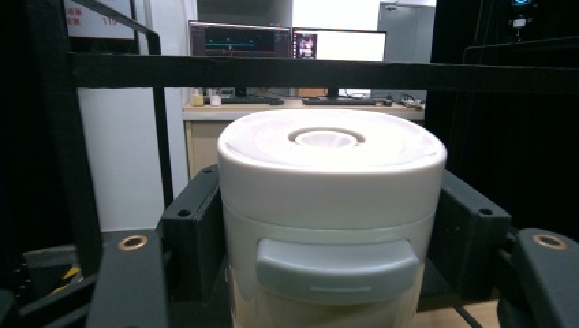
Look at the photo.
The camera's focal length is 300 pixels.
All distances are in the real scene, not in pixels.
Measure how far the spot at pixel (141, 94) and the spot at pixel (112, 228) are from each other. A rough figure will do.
74 centimetres

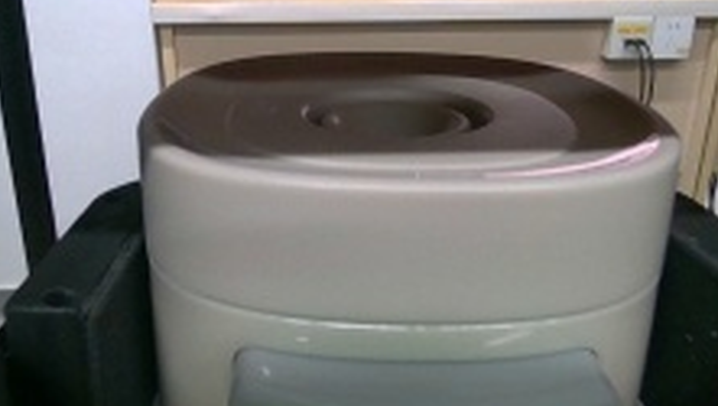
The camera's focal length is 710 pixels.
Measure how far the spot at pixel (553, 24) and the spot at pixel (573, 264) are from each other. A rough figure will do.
156 centimetres

